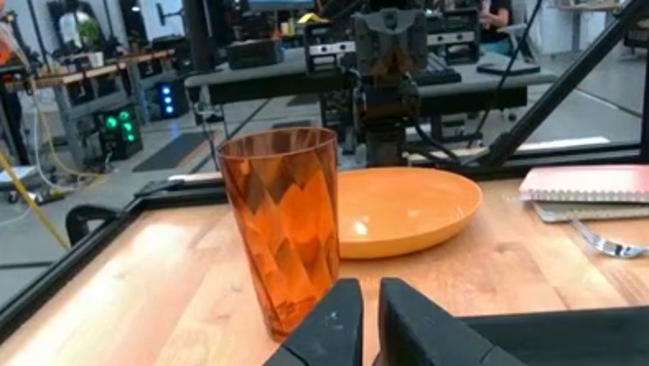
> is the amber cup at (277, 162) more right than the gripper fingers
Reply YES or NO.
NO
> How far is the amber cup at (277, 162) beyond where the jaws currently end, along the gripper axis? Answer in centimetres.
approximately 24.9cm
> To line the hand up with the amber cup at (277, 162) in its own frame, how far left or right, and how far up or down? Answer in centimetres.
3.9cm left / 3.0cm down
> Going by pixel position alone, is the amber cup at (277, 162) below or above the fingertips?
above
